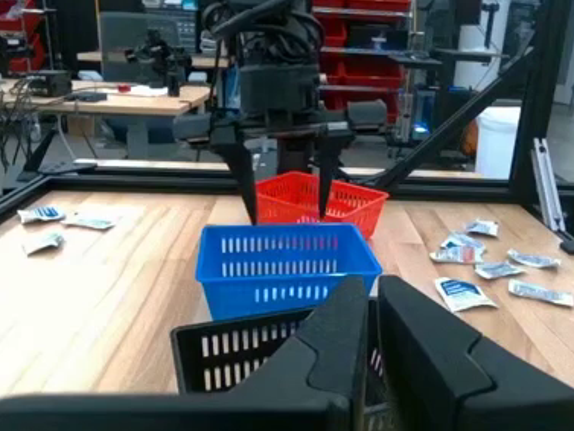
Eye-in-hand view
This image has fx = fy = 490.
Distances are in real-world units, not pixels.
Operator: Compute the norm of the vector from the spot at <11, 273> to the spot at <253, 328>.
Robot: 0.325 m
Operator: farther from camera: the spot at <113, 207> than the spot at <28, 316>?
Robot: yes
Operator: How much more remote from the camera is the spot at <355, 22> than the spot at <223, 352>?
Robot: 2.281 m
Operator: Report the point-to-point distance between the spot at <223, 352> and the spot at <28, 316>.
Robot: 0.223 m
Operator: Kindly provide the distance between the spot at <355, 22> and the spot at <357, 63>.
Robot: 0.214 m
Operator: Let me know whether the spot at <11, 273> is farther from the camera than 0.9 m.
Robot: no
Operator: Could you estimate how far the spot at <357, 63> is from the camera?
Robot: 2.696 m
